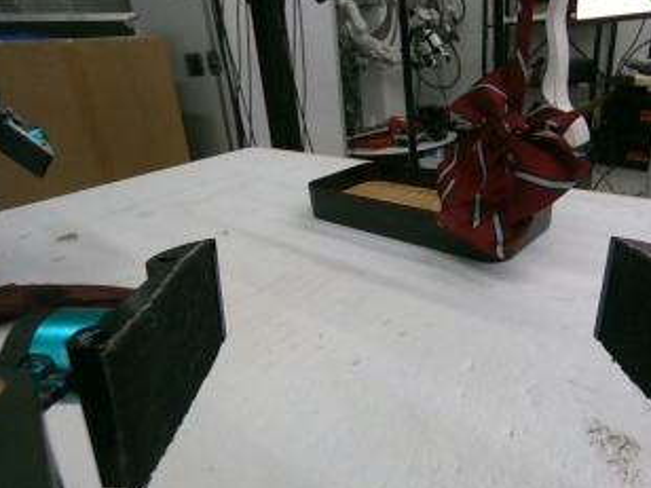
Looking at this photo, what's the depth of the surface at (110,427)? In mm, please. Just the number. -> 64
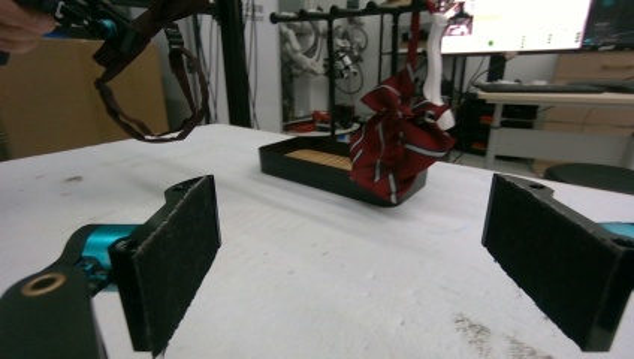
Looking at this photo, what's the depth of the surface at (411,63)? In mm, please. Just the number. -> 307
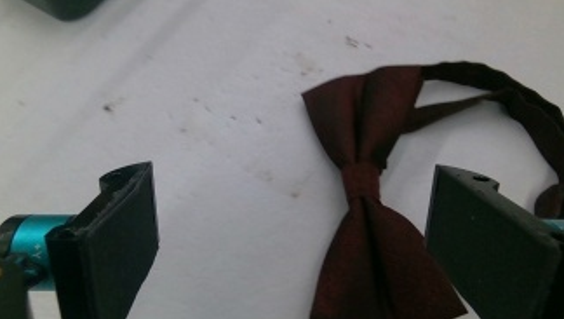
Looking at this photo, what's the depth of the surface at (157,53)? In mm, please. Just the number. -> 229
